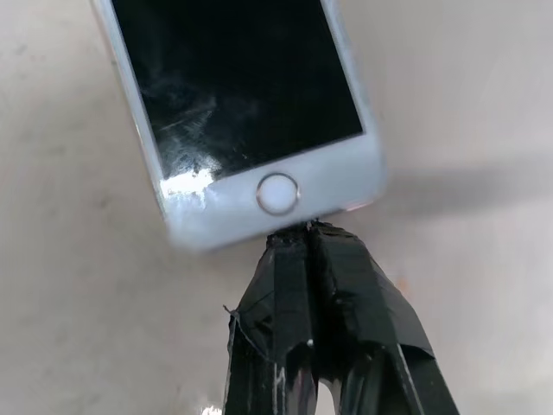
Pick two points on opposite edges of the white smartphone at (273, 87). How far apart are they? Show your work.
Physical span ≈ 5.9 cm
Edge pixels: (138, 131), (352, 63)
Span in the image = √((352 - 138)² + (131 - 63)²) = 225 px
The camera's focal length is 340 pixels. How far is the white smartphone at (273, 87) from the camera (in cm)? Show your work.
Distance from the camera = focal length × physical span / span in the image = 340 × 5.9 / 225 = 8.9 cm
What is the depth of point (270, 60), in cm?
8.7
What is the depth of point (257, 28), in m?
0.087
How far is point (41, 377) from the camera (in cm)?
9.7
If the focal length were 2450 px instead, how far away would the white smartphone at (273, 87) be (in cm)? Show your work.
Distance from the camera = focal length × physical span / span in the image = 2450 × 5.9 / 225 = 64.2 cm
